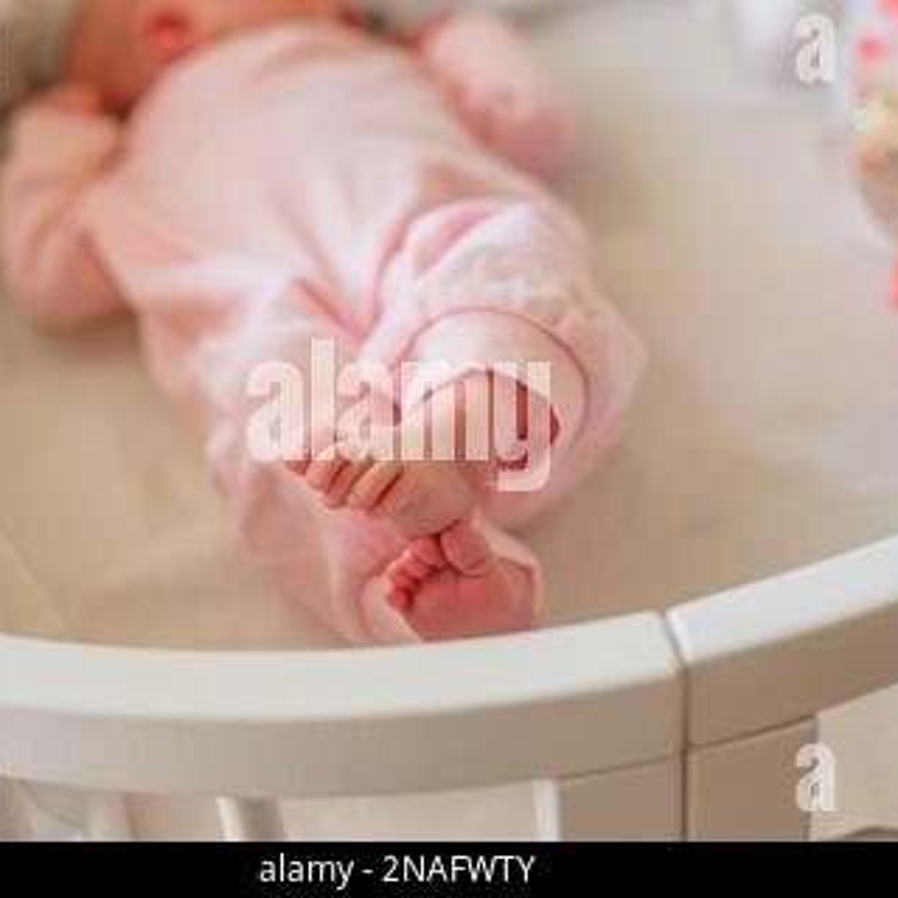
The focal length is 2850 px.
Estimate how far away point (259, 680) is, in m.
0.853
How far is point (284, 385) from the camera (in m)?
1.080
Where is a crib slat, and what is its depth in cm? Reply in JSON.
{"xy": [613, 806], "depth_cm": 87.2}
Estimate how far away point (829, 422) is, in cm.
114.6
